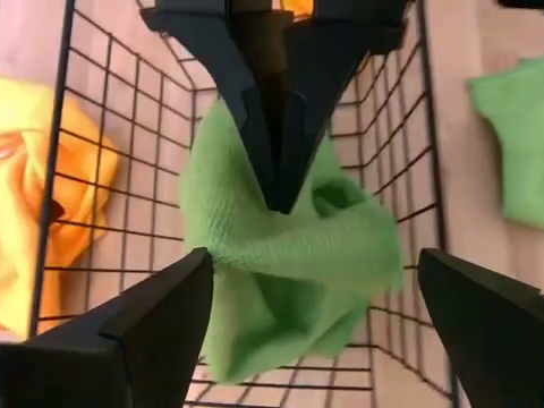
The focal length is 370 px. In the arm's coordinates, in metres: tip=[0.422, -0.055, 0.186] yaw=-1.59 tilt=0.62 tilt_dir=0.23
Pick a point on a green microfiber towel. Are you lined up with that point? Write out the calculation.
Green microfiber towel: pixel (291, 261)
Spot straight below the gripper: (339, 290)
Offset right in the image ≈ -0.009 m
Offset up in the image ≈ 0.005 m
Image right, in the arm's axes = (cos(yaw), sin(yaw)) = (cos(-1.59), sin(-1.59)) = (-0.019, -1.000)
Image up, in the arm's axes = (-sin(yaw), cos(yaw)) = (1.000, -0.019)
Move = offset right × image right + offset up × image up = -0.009 × (-0.019, -1.000) + 0.005 × (1.000, -0.019) = (0.005, 0.009) m
Target = tip + move = (0.422, -0.055) + (0.005, 0.009) = (0.427, -0.046) m
Length of the move = √(0.005² + 0.009²) = 0.010 m
Lined up (within 0.02 m)? 0.010 < 0.02, so yes
